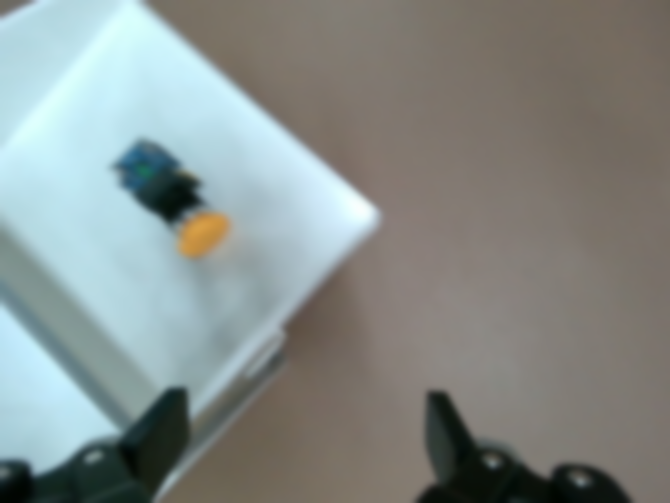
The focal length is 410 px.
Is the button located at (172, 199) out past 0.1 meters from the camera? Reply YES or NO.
YES

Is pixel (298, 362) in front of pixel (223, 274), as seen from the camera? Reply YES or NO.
NO

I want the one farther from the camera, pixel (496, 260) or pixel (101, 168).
Pixel (496, 260)

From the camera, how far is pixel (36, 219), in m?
0.307 meters

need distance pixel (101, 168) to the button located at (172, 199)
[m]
0.084 meters

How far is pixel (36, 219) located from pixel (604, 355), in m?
0.563 meters

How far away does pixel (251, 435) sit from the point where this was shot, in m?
0.492 meters

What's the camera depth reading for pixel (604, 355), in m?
0.446 meters

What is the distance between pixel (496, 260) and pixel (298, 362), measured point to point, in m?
0.261 meters

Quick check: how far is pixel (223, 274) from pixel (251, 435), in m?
0.291 meters

